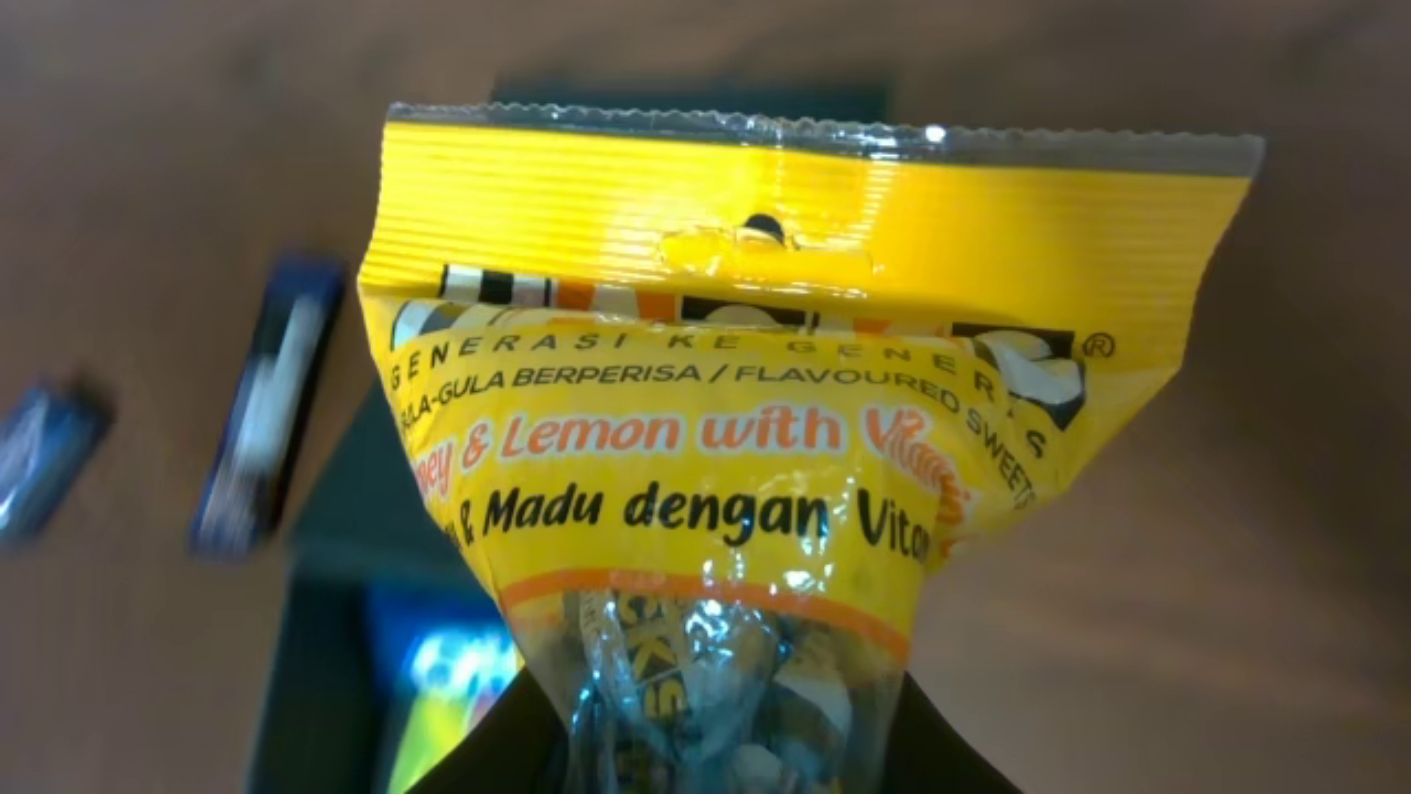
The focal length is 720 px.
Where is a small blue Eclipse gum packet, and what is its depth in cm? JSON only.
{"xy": [243, 499], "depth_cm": 33.1}
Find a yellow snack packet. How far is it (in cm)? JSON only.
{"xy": [766, 342], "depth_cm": 8.7}
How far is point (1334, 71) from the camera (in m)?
0.287
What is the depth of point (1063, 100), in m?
0.307
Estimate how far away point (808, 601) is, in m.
0.068
